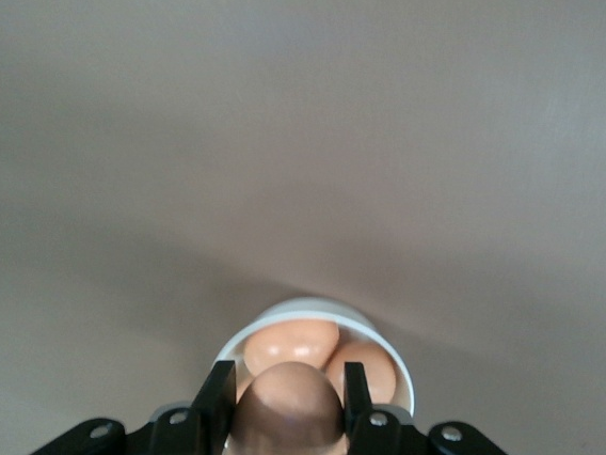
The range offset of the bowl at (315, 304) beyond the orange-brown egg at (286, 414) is 11.4 centimeters.
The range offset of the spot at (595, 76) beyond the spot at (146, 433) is 10.3 centimeters.
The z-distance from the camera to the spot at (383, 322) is 26.6 centimeters.
